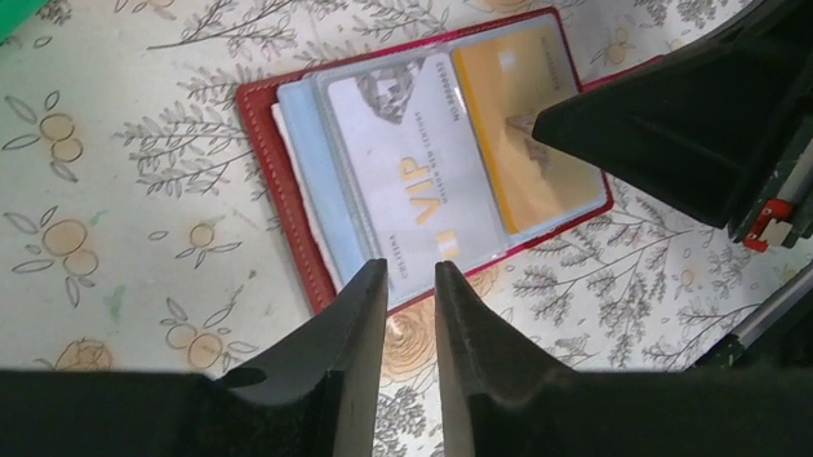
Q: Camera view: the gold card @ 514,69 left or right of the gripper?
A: From what I can see, right.
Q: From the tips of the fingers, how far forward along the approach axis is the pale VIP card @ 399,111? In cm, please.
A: Something like 8.8 cm.
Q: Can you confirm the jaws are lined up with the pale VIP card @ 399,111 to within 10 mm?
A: Nope
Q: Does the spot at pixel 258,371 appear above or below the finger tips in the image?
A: In the image, the spot at pixel 258,371 is below the finger tips.
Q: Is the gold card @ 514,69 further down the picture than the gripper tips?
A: Nope.
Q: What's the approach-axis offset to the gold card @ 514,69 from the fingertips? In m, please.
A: The gold card @ 514,69: 0.125 m.
